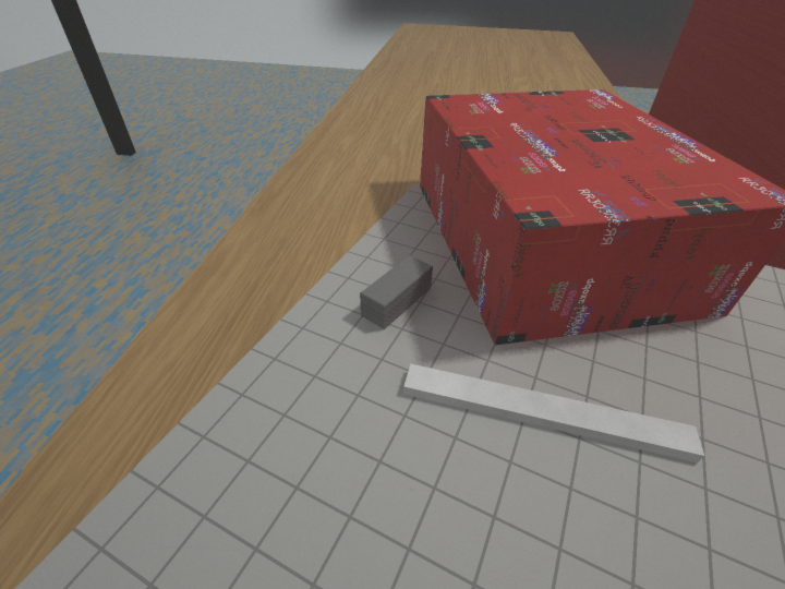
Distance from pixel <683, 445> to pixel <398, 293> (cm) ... 20.5 centimetres
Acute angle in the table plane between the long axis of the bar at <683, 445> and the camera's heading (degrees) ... 76 deg
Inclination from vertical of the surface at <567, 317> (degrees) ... 0 deg
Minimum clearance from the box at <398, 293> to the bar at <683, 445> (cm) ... 4.4 centimetres
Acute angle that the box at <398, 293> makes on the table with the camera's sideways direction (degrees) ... 52 deg
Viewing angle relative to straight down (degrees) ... 49 deg
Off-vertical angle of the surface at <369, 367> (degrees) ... 90 deg
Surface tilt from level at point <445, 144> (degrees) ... 90 deg
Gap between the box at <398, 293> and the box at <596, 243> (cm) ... 3.2 centimetres
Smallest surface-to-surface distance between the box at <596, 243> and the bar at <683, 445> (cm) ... 4.1 centimetres
